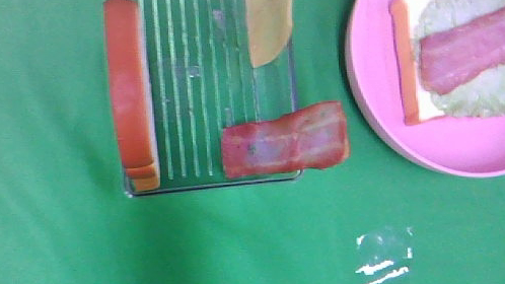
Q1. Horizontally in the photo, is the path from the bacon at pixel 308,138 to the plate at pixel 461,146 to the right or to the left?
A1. Right.

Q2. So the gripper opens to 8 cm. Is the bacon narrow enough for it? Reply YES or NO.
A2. YES.

